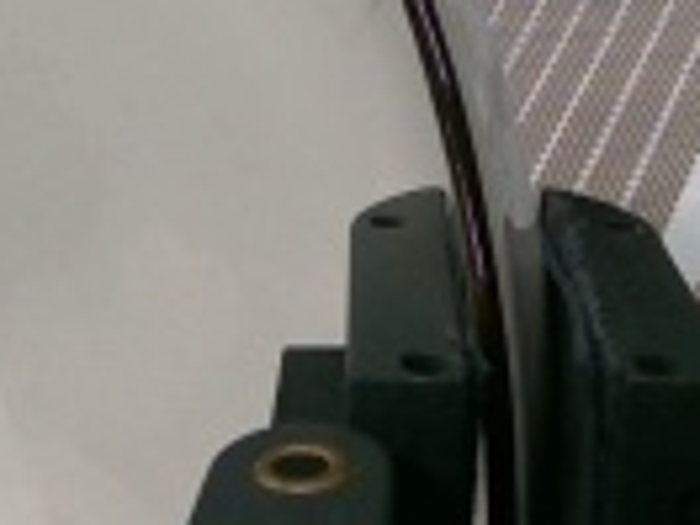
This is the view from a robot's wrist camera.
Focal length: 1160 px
Relative to the camera, the spot at (x=564, y=262) sits at a depth of 0.092 meters.
Measured from the camera, the closer of the spot at (x=522, y=246) and the spot at (x=7, y=331) is the spot at (x=522, y=246).
In camera coordinates, the spot at (x=241, y=357) has a depth of 0.157 meters.
